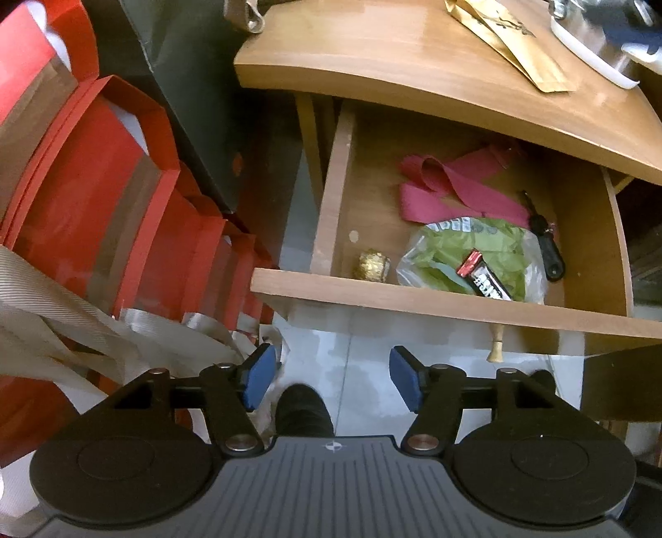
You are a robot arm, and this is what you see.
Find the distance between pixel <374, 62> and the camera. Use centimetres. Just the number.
19.8
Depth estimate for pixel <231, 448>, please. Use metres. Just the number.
0.059
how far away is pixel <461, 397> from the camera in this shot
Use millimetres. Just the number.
83
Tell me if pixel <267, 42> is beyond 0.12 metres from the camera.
yes
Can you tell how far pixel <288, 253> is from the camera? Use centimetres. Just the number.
66.8
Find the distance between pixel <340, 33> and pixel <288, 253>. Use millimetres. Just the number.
496
